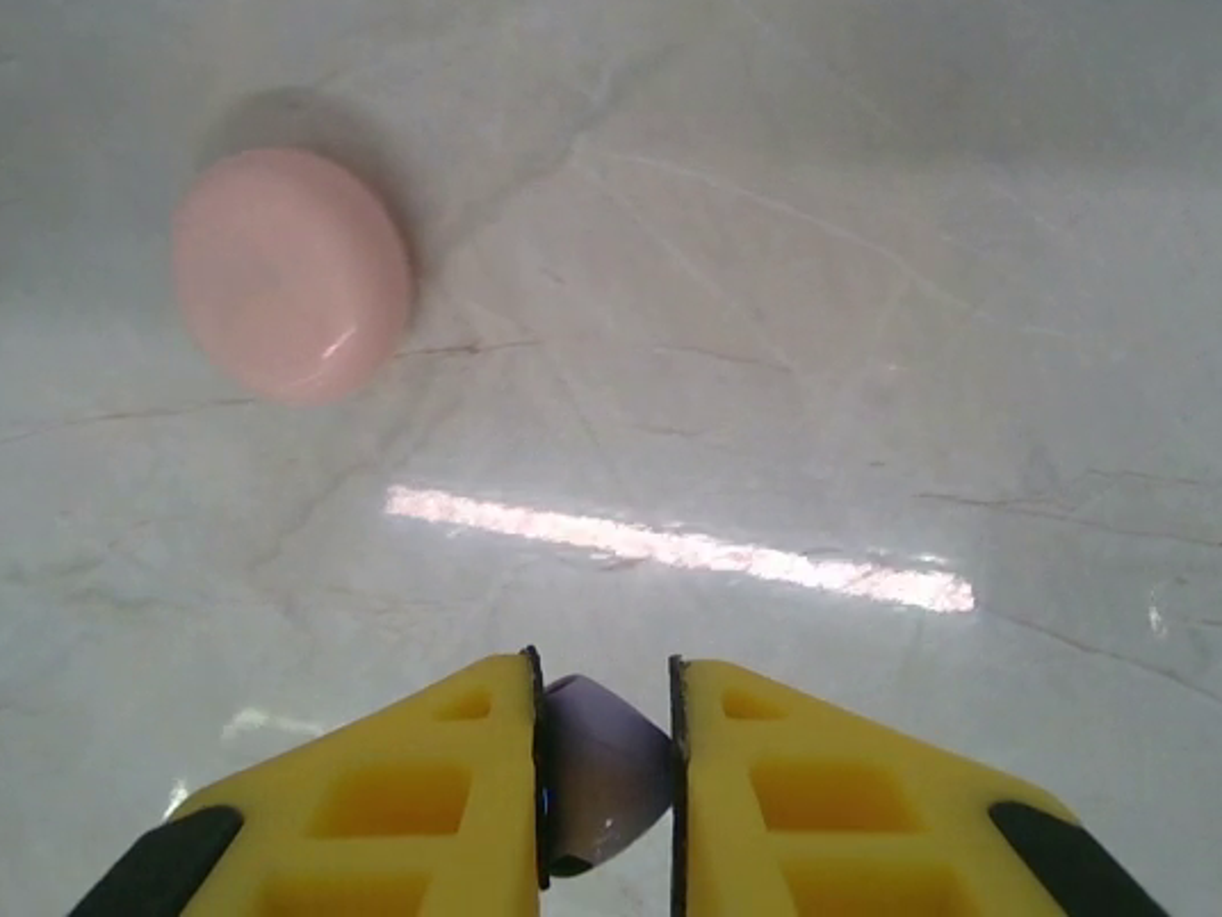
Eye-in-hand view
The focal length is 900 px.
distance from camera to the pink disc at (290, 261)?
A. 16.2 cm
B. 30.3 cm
A
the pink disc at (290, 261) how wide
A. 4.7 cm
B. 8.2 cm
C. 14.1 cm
A
